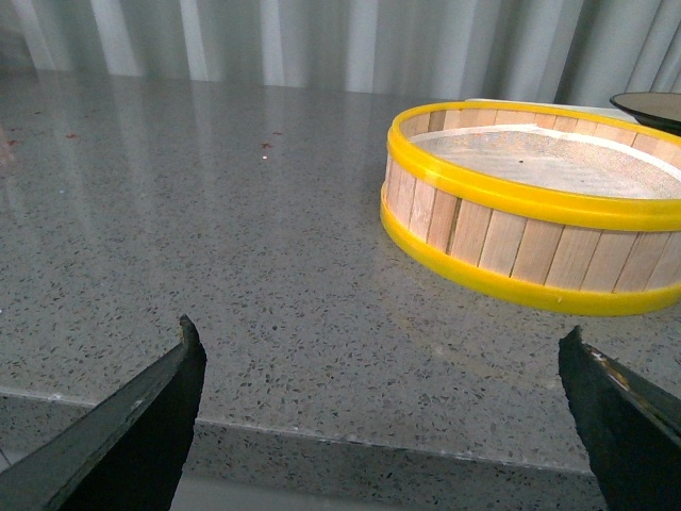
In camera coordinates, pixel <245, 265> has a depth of 10.1 inches.
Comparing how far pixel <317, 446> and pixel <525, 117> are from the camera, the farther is pixel <525, 117>.
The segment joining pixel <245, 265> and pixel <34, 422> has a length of 4.9 inches.
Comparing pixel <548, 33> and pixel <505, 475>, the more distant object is pixel <548, 33>.
